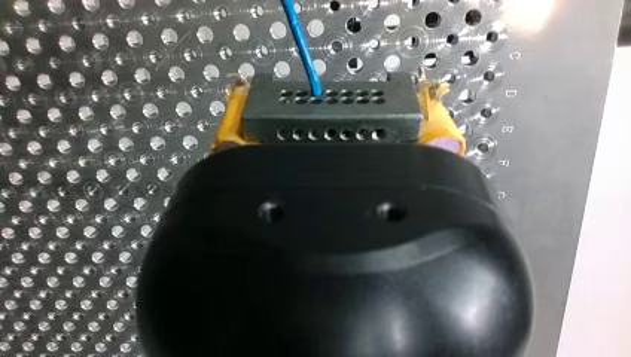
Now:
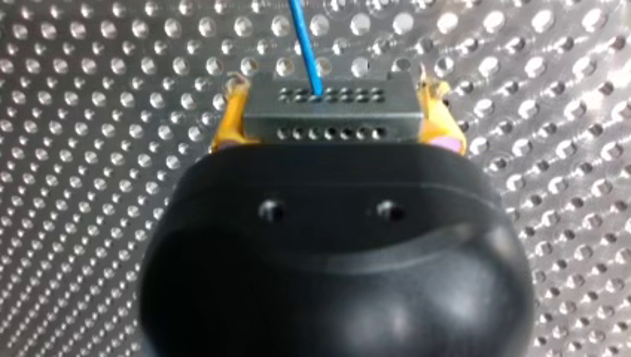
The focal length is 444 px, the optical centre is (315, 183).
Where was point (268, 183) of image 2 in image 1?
on the gripper
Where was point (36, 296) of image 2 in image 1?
out of view
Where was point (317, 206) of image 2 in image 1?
on the gripper
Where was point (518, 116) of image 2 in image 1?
[88, 331]
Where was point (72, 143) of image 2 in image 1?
out of view
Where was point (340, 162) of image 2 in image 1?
on the gripper
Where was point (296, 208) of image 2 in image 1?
on the gripper
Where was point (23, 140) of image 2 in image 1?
out of view
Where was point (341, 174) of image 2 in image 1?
on the gripper
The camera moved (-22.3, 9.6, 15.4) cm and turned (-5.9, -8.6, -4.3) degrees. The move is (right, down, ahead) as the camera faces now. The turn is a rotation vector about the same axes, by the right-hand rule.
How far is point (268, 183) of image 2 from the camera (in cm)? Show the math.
Match in image 1: it moves with the camera, so can't triangulate
Estimated depth ≈ 8.1 cm
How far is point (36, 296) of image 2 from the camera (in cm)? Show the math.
Match in image 1: out of view, so can't triangulate
Estimated depth ≈ 38.7 cm
